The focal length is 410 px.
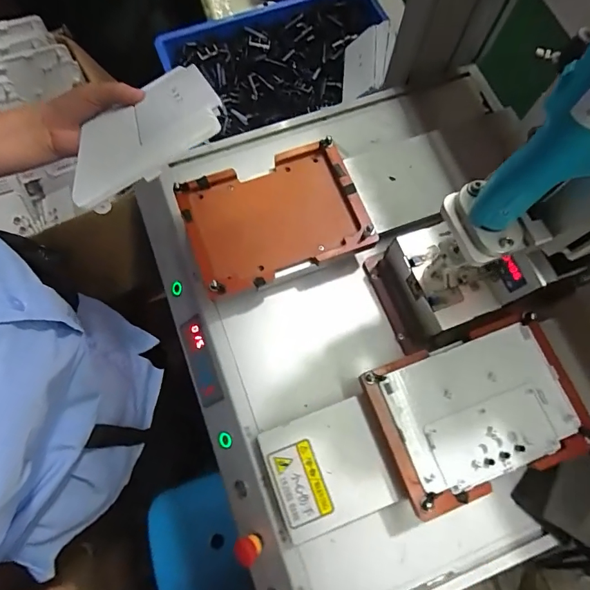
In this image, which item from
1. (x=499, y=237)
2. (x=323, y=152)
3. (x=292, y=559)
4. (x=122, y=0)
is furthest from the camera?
(x=122, y=0)

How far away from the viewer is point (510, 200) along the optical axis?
0.281 m

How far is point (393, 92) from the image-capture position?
642 millimetres

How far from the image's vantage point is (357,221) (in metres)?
0.514

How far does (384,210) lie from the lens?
0.560 m

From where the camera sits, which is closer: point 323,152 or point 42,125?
point 42,125

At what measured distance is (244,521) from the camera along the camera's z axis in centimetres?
48.3

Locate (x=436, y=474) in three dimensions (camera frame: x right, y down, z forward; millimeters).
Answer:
(148, 188, 428)

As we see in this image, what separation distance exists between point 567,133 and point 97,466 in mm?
507

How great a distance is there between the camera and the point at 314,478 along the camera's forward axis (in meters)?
0.456

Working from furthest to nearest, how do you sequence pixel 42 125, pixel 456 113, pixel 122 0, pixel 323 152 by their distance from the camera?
pixel 122 0 → pixel 456 113 → pixel 323 152 → pixel 42 125

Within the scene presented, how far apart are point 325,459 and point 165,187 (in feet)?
1.397

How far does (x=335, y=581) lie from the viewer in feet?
1.481

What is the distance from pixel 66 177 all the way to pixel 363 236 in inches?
26.39

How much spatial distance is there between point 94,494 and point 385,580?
33.5 cm

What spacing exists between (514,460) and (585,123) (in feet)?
1.170

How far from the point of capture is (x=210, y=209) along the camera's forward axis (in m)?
0.524

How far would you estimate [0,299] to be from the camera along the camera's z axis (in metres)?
0.261

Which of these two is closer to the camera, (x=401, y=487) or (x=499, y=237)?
(x=499, y=237)

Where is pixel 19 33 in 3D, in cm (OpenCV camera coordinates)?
(-48.4, -45.8, 71.8)

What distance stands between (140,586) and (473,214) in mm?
1093

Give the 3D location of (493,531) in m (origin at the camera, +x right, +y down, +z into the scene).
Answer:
(0.226, 0.270, 0.467)

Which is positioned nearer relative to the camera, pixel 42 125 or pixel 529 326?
pixel 42 125
